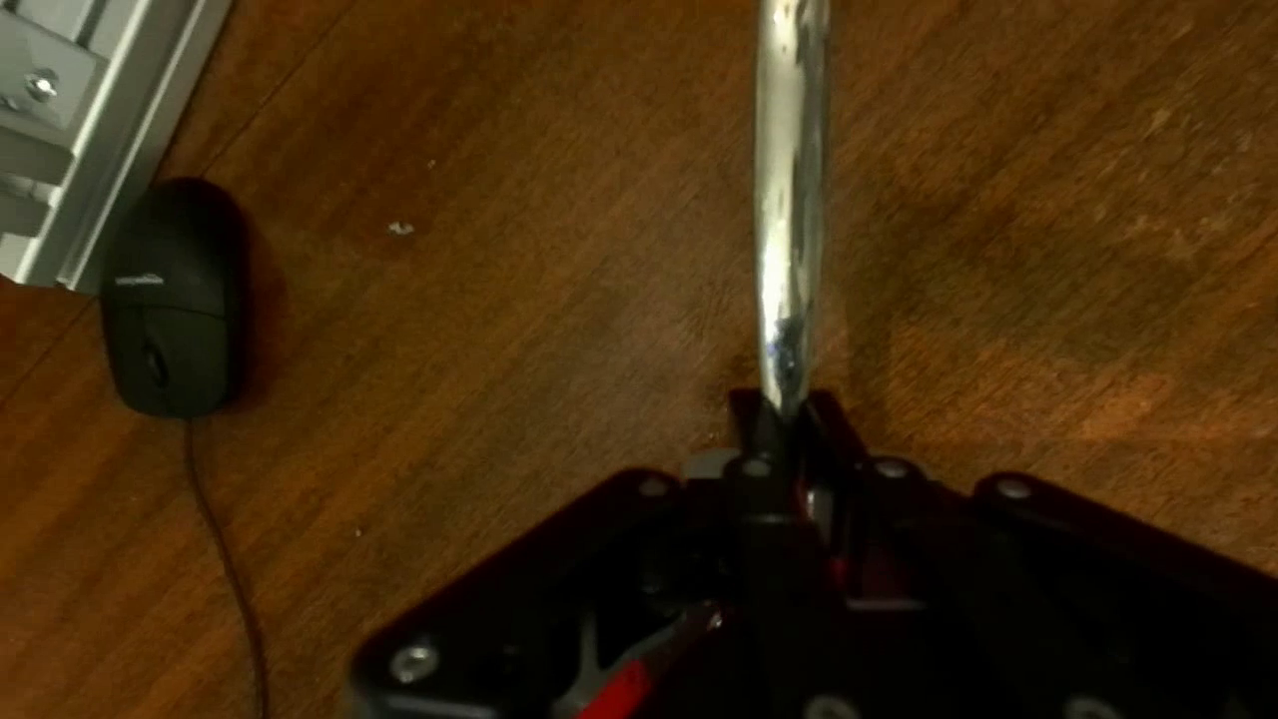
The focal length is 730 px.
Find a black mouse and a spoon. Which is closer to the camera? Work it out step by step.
Black mouse: pixel (174, 299), depth ≈ 30.5 cm
Spoon: pixel (790, 180), depth ≈ 13.8 cm
Depths: 13.8 < 30.5
Closer to the camera: spoon
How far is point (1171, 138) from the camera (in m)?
0.281
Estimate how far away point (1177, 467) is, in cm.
27.7
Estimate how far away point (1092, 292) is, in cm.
28.3
